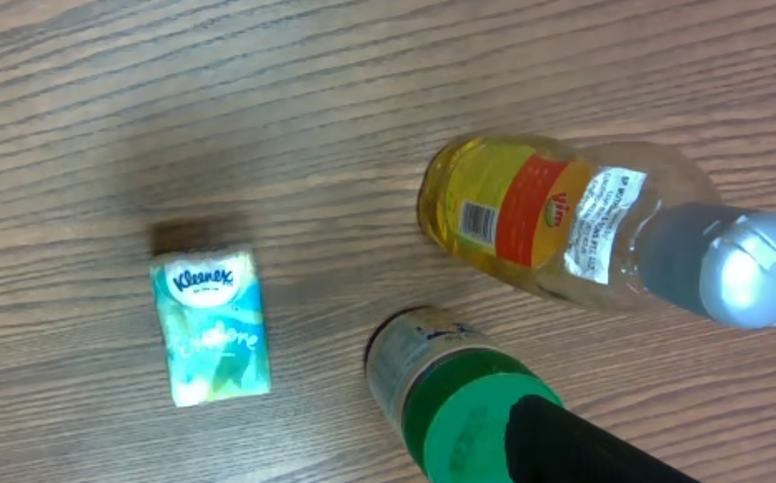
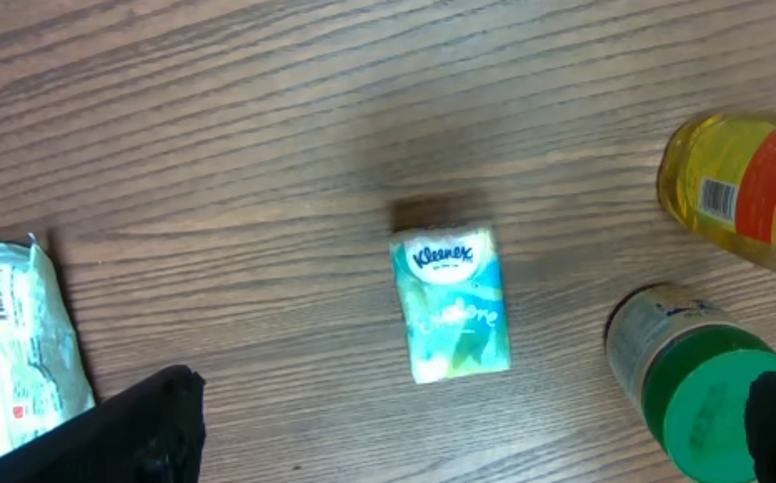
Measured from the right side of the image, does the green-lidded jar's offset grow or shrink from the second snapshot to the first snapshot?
grow
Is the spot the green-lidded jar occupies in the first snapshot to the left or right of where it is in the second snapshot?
left
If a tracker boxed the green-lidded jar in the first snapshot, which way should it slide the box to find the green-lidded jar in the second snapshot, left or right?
right
